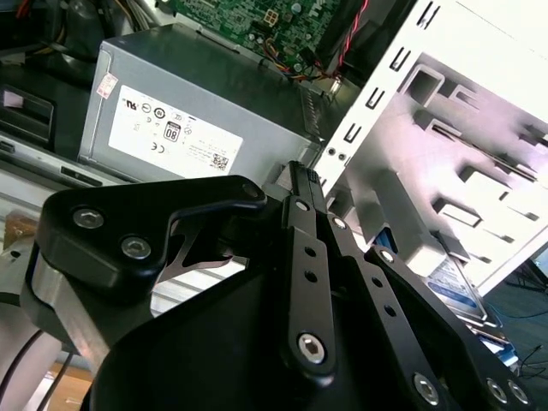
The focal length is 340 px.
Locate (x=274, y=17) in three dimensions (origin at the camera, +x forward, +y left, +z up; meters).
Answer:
(0.289, -0.001, 0.160)

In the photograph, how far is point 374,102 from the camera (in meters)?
0.18

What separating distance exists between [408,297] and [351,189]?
306mm

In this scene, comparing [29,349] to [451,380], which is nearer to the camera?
[451,380]

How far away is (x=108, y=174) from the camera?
222 millimetres

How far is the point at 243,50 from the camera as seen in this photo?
324 mm

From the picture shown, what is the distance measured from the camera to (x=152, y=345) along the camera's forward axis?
59 mm

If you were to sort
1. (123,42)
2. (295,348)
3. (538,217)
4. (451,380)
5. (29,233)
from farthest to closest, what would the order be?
(29,233) > (538,217) > (123,42) > (451,380) > (295,348)

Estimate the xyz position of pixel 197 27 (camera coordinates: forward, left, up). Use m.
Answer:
(0.312, 0.070, 0.163)

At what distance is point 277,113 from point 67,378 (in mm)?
904

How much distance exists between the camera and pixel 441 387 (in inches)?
2.58

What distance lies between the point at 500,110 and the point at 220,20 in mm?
293

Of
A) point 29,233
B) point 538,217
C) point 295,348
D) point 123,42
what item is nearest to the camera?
point 295,348

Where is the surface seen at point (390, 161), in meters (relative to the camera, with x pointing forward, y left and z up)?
(0.380, -0.132, 0.047)

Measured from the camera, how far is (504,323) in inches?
65.63

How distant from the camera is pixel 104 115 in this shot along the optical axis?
0.21m

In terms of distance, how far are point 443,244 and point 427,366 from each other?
0.38 m

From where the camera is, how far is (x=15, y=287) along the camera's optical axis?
39.8cm

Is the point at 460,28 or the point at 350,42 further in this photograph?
the point at 460,28

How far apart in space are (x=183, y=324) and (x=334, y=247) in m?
0.06

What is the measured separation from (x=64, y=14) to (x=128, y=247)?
1.058ft

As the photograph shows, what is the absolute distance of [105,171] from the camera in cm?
22.5

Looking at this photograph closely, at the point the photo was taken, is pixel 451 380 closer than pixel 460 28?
Yes
